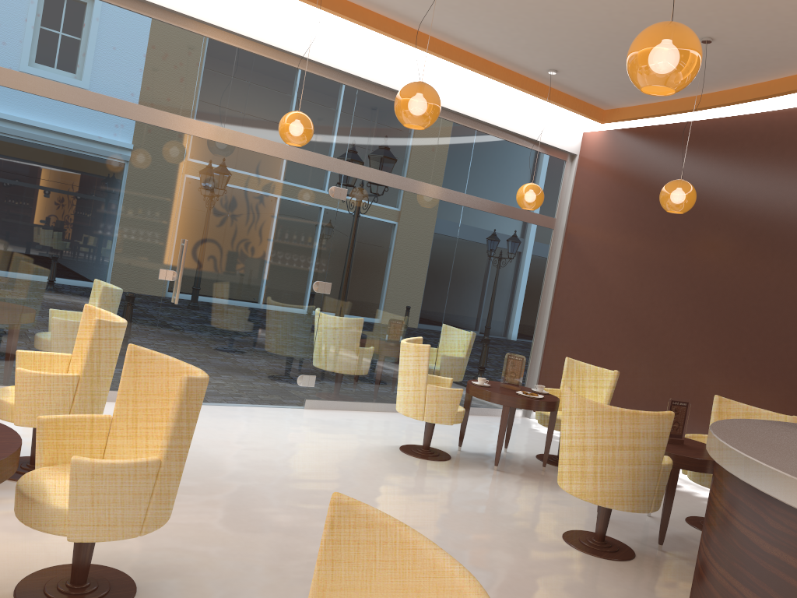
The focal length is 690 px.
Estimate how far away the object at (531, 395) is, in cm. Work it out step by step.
Opposite edges: (515, 391), (543, 397)
True size: about 26.0 cm
Size in pixels = sqrt((543 - 515)^2 + (397 - 391)^2) = 29 px
Depth = focal length * true size / size in pixels = 690 * 26.0 / 29 = 618.6 cm
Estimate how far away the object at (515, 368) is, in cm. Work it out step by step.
Opposite edges: (516, 353), (510, 384)
True size: about 29.0 cm
Size in pixels = sqrt((516 - 510)^2 + (384 - 353)^2) = 32 px
Depth = focal length * true size / size in pixels = 690 * 29.0 / 32 = 625.3 cm
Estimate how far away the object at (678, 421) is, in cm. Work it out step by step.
Opposite edges: (678, 400), (670, 441)
True size: about 30.5 cm
Size in pixels = sqrt((678 - 670)^2 + (441 - 400)^2) = 42 px
Depth = focal length * true size / size in pixels = 690 * 30.5 / 42 = 501.1 cm
